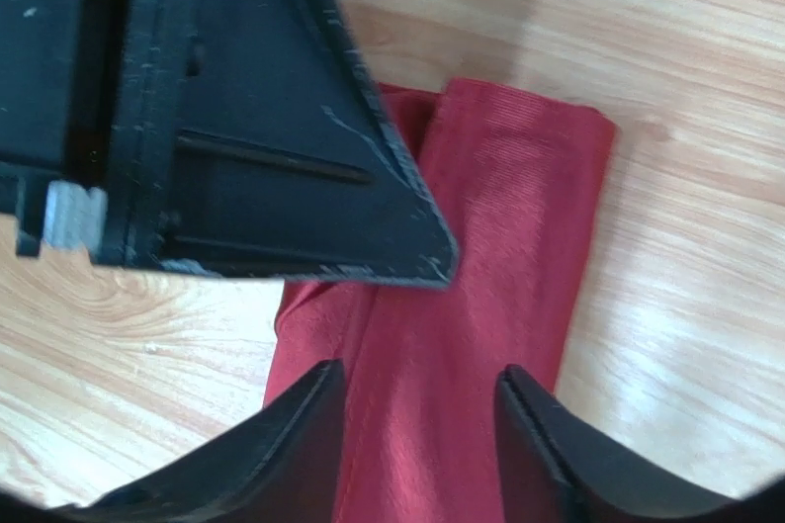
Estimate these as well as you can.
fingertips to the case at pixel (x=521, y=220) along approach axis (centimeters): 5.0
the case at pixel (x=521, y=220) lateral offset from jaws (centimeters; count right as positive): 2.9
